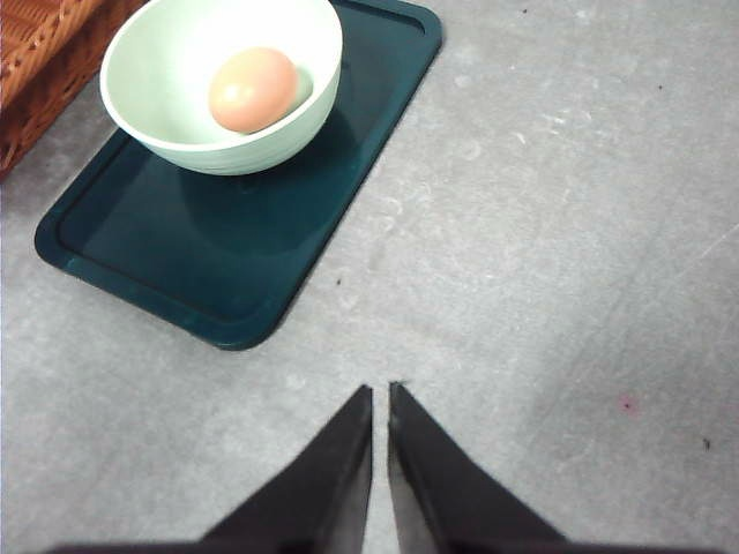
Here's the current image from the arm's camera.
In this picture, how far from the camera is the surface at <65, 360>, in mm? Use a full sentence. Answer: The surface at <65, 360> is at a depth of 282 mm.
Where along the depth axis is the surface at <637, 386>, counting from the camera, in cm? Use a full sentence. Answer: Measured from the camera, the surface at <637, 386> is 26 cm away.
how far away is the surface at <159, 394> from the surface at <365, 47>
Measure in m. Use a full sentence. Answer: In the real scene, the surface at <365, 47> and the surface at <159, 394> are separated by 0.26 m, point to point.
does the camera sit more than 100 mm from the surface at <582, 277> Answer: Yes
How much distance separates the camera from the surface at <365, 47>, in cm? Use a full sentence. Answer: The estimated depth of the surface at <365, 47> from the camera is 36 cm.
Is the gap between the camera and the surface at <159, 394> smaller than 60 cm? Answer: Yes
